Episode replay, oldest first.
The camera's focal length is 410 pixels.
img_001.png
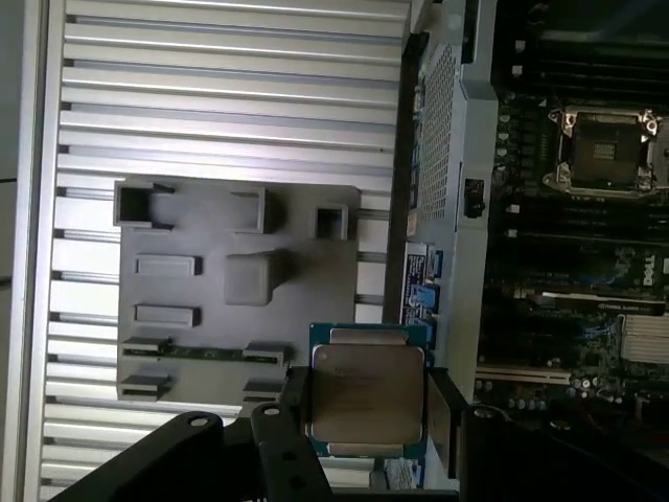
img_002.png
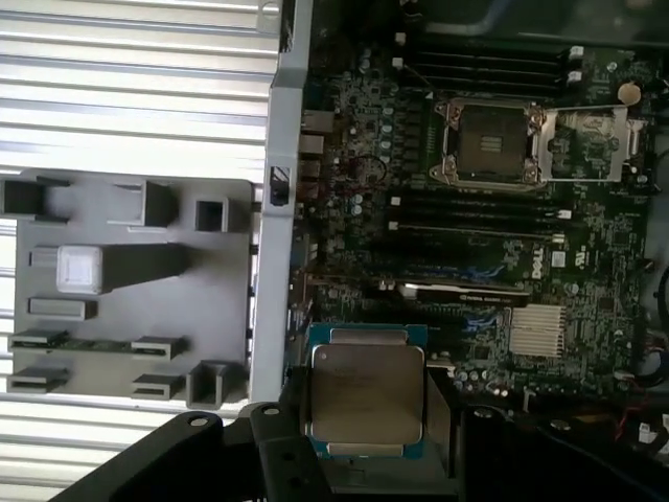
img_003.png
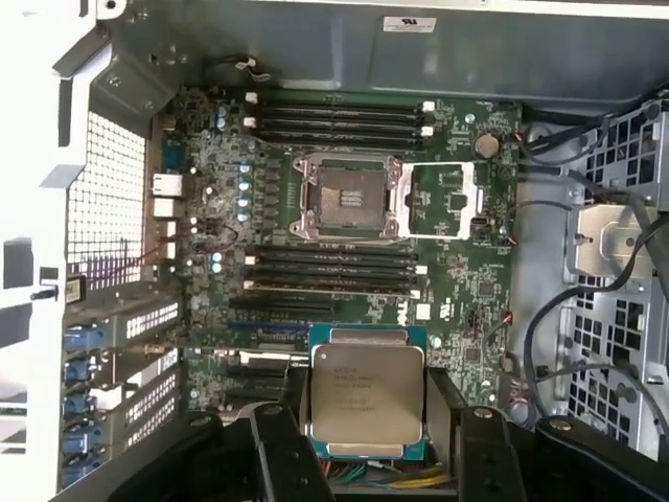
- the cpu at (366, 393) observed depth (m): 0.158
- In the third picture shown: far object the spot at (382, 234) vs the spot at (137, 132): spot at (382, 234)
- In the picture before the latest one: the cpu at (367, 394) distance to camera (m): 0.157
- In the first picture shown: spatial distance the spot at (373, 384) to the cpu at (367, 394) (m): 0.004
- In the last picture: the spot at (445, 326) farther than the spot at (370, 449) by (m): 0.206
